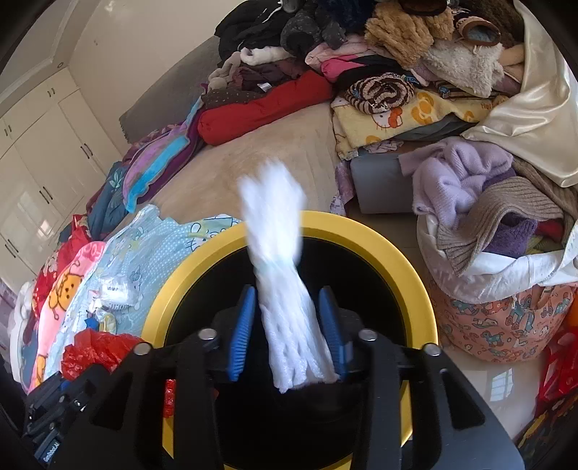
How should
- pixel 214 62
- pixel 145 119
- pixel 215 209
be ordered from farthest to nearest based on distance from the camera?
pixel 145 119, pixel 214 62, pixel 215 209

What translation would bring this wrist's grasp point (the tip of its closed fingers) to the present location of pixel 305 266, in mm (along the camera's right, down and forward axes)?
(19, -4, 115)

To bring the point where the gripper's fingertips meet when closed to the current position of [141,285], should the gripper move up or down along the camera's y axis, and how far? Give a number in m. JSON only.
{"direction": "down", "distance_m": 0.048}

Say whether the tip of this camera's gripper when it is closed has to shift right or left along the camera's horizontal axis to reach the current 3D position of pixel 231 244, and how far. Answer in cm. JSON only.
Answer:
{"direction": "left", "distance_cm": 6.5}

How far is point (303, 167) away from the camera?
534 millimetres

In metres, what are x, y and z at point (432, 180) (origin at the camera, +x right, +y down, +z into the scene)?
(0.264, -0.104, 0.330)

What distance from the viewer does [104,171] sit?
2133 millimetres

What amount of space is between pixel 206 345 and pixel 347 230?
0.16 m

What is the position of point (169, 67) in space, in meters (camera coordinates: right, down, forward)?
(-1.030, -1.489, 1.292)

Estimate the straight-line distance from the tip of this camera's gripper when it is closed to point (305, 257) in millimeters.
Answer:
114

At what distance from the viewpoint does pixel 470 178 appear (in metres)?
0.32

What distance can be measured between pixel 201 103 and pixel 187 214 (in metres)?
0.63

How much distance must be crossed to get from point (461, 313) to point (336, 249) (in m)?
0.35

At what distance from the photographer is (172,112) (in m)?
1.40

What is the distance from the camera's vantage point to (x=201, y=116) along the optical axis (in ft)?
2.33

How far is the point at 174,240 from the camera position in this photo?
0.34 m

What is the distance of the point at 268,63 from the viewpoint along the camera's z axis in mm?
659

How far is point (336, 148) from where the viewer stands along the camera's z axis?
0.70 m

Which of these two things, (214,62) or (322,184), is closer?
(322,184)

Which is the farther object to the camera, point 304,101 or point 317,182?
point 304,101

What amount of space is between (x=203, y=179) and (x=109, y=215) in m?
0.62

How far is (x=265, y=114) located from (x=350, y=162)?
33.2 cm

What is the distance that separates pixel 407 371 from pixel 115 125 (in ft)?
10.74

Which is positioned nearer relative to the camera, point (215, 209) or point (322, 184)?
point (215, 209)

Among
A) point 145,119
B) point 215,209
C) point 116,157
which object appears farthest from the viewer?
point 116,157

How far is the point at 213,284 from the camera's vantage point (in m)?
0.25

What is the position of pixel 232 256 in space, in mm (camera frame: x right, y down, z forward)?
(-64, 22, 252)
